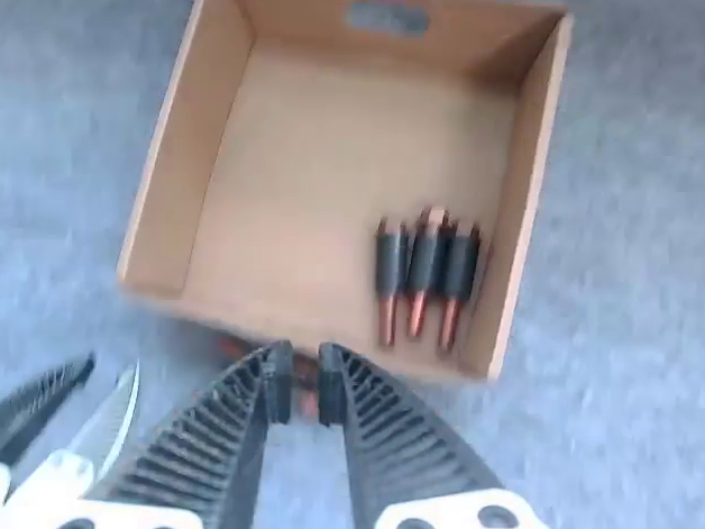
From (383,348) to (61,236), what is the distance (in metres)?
0.220

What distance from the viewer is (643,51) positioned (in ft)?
0.941

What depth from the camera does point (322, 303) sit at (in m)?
0.300

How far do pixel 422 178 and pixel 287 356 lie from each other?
0.197m

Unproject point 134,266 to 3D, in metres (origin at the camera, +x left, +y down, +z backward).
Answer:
(0.104, 0.001, -0.245)

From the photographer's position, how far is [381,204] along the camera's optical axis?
0.982 ft

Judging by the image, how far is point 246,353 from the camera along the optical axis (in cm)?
30.1

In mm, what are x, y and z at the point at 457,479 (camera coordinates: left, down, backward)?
(-17, 36, -84)

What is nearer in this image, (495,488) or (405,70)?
(495,488)

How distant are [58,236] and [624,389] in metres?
0.350

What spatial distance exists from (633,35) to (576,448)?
0.767 feet

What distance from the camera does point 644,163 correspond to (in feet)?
0.914

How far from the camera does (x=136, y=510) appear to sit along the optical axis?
7.5 cm

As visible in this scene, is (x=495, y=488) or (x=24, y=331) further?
(x=24, y=331)

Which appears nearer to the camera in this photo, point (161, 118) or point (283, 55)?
point (161, 118)

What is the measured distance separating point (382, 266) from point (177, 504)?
0.212 m

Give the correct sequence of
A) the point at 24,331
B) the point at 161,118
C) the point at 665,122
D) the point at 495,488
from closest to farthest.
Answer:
the point at 495,488, the point at 161,118, the point at 665,122, the point at 24,331

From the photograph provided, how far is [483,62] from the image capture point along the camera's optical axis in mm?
282

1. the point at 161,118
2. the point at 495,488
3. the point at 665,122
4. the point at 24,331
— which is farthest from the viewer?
the point at 24,331

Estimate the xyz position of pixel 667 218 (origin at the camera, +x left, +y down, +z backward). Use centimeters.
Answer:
(-17.1, -2.5, -27.4)

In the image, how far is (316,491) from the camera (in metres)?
0.286

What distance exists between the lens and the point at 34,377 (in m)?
0.319

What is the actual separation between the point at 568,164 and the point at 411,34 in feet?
0.371
